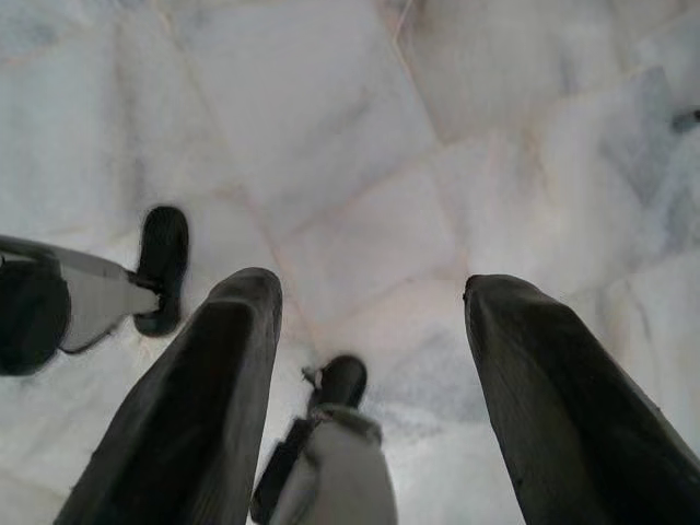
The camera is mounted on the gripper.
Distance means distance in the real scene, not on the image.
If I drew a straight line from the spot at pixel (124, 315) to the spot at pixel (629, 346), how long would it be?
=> 68.5 cm
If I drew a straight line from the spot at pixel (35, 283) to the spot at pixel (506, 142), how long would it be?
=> 59.1 cm
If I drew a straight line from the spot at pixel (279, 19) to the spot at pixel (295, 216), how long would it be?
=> 27.9 cm
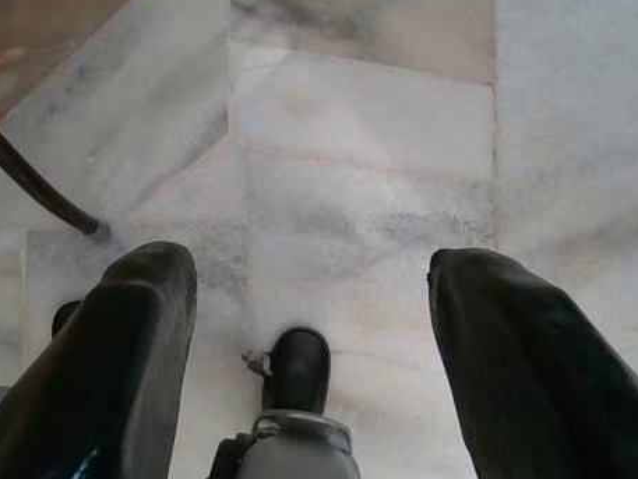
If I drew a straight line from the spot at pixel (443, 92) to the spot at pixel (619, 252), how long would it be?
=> 27.9 cm
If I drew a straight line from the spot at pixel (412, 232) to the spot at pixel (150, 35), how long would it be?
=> 39.3 cm
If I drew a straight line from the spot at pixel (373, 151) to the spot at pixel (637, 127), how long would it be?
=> 32.0 cm
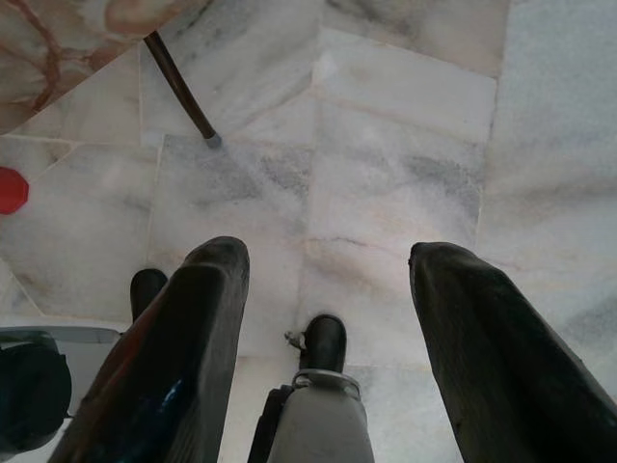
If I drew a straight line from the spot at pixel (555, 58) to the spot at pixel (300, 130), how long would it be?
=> 45.9 cm
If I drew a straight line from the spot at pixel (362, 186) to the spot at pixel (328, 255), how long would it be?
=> 13.1 cm
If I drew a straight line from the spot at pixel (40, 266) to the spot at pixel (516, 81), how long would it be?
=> 89.4 cm
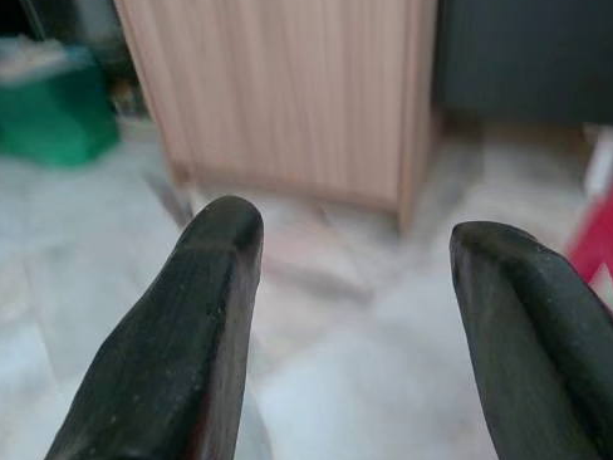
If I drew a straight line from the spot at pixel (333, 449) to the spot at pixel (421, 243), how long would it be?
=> 45.2 cm
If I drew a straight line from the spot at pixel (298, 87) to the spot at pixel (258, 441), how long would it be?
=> 58.6 cm
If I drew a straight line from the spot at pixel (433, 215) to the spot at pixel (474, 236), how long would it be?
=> 103.8 cm
